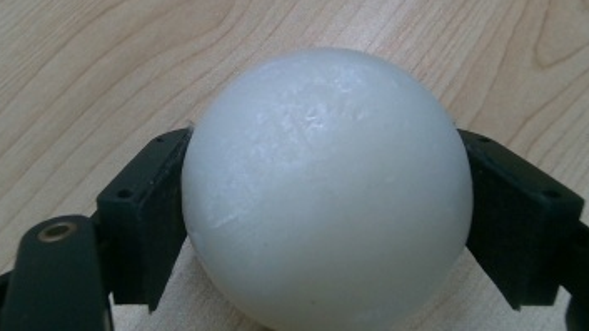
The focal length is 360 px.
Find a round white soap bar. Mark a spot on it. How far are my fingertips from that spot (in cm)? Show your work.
Where the fingertips would meet: pixel (309, 154), depth ≈ 11.4 cm
Round white soap bar: pixel (329, 189), depth ≈ 6.6 cm
Forward = object depth - fingertip depth = 6.6 - 11.4 = -4.8 cm
Right of the fingertips ≈ 0.0 cm
Down from the fingertips ≈ 0.3 cm
Straight-line distance = sqrt(forward^2 + right^2 + down^2) = sqrt((-4.8)^2 + 0.0^2 + 0.3^2) = 4.8 cm
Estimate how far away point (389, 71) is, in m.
0.077
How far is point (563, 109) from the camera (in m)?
0.113
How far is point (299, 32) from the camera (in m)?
0.124
